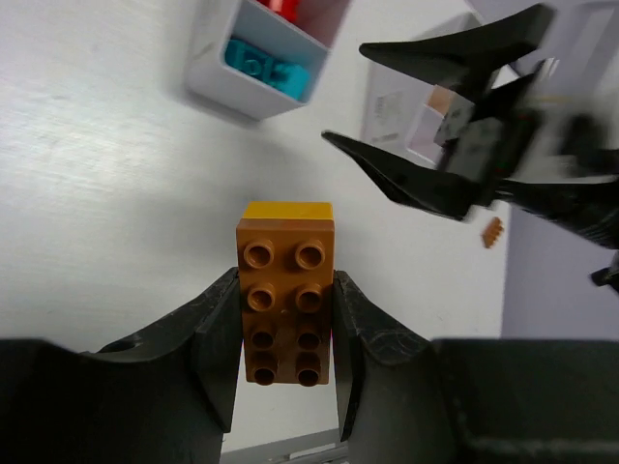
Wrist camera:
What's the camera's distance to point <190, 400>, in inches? About 2.9 in.
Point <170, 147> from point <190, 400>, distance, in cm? About 30.2 cm.
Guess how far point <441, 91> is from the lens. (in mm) About 494 mm.
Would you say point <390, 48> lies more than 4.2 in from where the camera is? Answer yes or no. Yes.
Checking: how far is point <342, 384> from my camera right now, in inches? About 3.9 in.
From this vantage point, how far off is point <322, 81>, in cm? About 45.1 cm.
